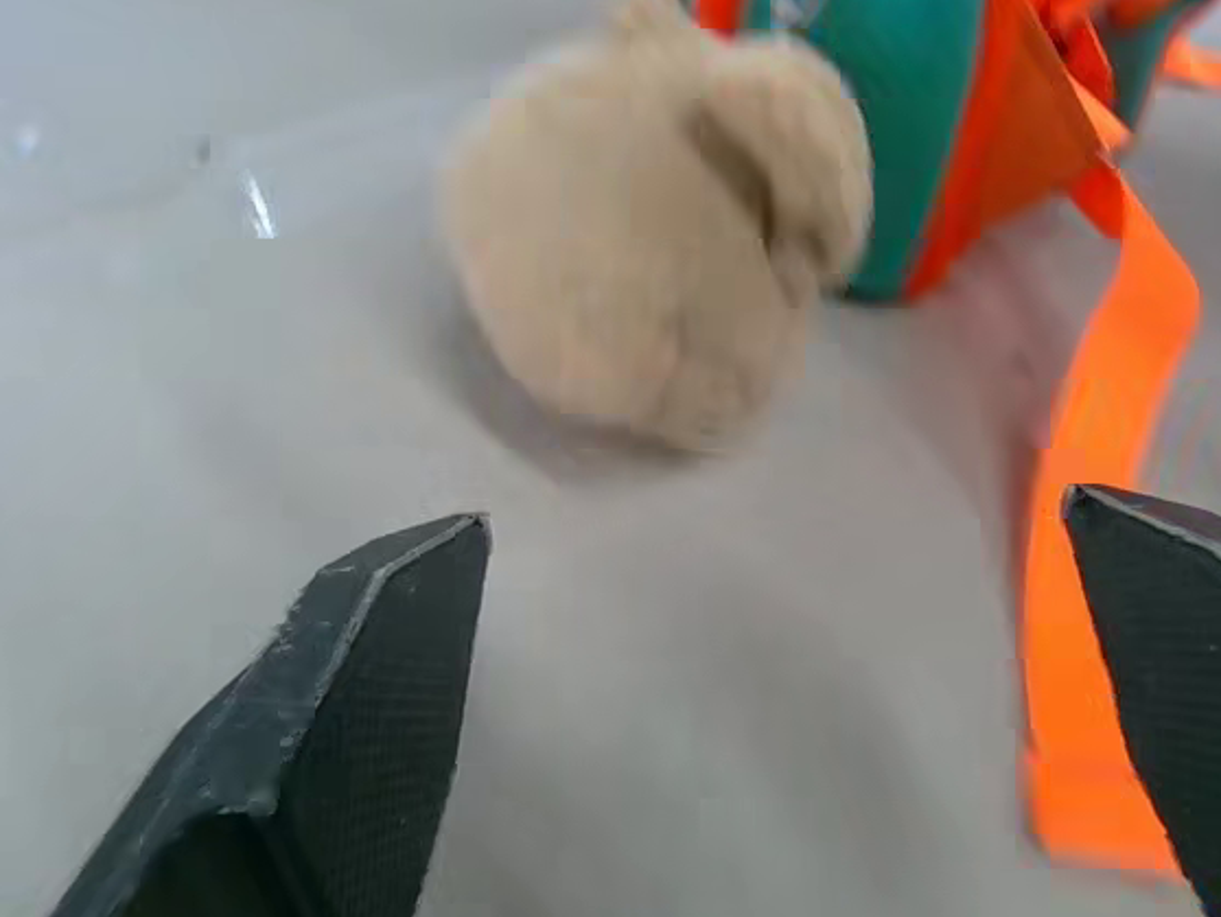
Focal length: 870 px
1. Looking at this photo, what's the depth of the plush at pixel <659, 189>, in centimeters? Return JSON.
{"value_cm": 15.5}
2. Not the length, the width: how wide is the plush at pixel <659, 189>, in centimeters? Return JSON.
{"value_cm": 7.3}
